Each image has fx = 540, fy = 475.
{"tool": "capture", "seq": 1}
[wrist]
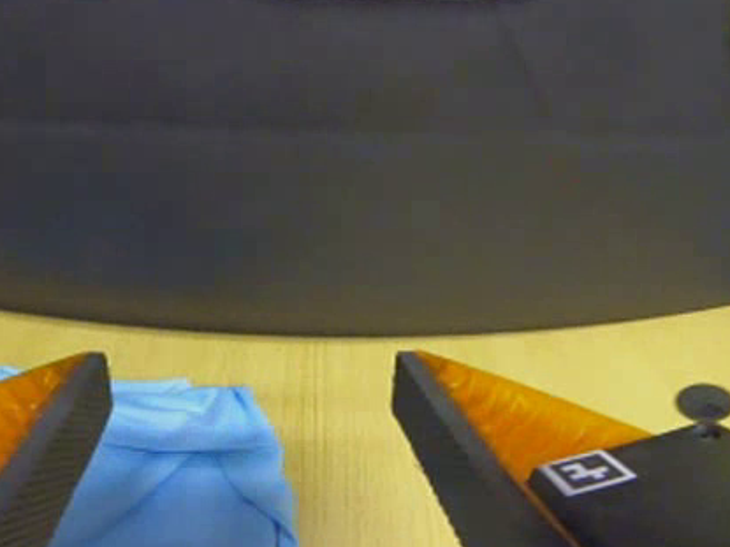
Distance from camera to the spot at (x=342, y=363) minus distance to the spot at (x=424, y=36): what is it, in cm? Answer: 21.1 cm
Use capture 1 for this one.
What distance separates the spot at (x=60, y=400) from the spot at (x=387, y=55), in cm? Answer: 21.9 cm
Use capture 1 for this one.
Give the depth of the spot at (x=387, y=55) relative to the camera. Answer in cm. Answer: 23.9 cm
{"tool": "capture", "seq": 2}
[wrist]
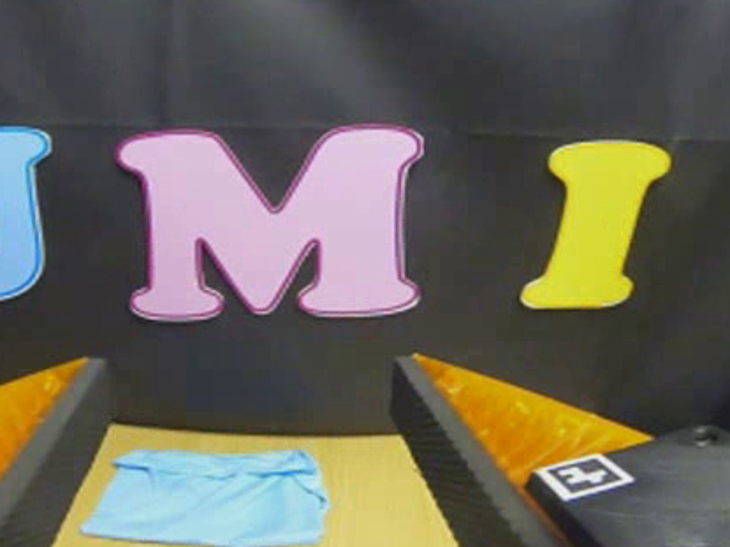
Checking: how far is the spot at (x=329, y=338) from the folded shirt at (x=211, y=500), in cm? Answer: 31.7 cm
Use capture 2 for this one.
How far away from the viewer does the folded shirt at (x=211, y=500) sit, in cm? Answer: 66.5 cm
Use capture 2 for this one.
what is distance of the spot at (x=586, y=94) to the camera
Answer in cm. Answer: 62.1 cm
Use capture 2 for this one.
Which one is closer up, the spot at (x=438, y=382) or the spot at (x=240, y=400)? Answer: The spot at (x=438, y=382)
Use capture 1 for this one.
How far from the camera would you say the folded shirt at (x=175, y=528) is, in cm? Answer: 27.2 cm
